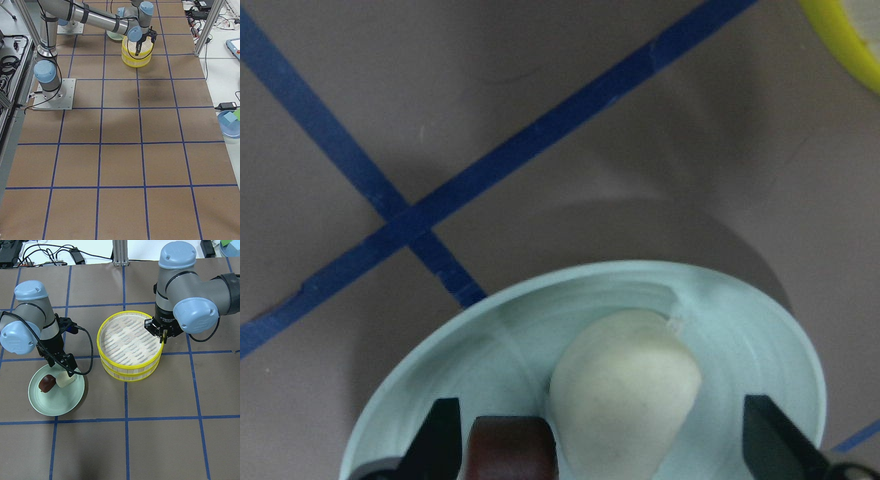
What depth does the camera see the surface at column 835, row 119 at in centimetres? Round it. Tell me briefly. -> Looks like 17 cm.
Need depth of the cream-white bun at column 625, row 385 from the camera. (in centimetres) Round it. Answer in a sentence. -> The camera is 15 cm from the cream-white bun at column 625, row 385.
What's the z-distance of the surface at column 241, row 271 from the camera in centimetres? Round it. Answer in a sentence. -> It's roughly 15 cm from the lens.
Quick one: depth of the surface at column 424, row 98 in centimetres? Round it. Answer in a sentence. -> The surface at column 424, row 98 sits about 14 cm away.
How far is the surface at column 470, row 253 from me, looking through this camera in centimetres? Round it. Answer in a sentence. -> It's about 16 cm away.
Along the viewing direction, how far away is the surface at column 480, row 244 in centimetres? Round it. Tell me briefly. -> About 16 cm from the camera.
